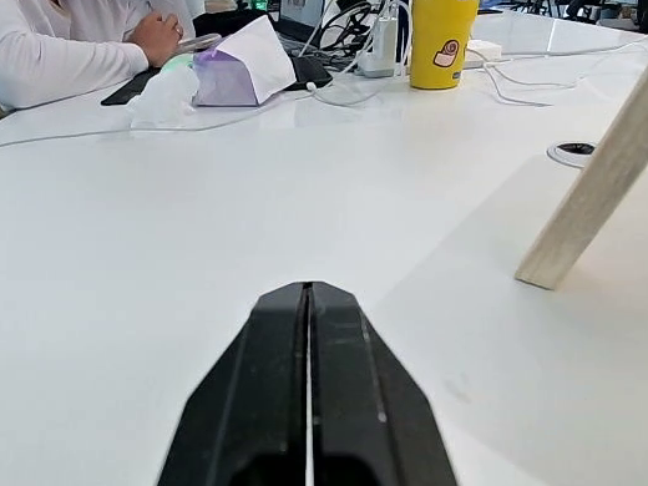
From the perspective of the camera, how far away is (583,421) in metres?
0.14

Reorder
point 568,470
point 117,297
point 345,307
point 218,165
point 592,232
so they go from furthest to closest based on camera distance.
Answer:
point 218,165 → point 117,297 → point 592,232 → point 568,470 → point 345,307

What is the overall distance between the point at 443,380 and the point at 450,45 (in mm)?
491

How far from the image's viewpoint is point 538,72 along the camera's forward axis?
0.59 m

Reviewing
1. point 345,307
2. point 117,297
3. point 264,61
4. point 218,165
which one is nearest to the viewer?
point 345,307

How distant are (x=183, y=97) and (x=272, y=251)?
0.33 m

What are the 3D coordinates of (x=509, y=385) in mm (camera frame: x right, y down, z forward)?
(73, 57, 150)

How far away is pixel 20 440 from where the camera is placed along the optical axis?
133 mm

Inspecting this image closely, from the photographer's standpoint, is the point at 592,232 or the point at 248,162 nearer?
the point at 592,232

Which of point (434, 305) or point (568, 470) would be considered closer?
point (568, 470)

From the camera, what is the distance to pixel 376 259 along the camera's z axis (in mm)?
223

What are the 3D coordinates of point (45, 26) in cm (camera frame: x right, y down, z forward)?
(-53.3, -41.2, 72.1)

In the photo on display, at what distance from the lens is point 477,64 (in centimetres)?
63.9

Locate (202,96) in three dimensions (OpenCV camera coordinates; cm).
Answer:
(-16.6, -19.8, 52.0)

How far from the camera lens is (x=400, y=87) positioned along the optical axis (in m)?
0.56

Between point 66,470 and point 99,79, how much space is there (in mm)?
687

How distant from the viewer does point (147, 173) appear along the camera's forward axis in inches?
13.55

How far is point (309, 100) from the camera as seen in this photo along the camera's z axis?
53.4 cm

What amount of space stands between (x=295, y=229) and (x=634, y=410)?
0.621ft

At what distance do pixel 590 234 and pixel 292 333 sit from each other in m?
0.16

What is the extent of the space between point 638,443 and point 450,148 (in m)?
0.28

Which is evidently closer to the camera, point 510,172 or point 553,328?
point 553,328

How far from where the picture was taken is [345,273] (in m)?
0.21
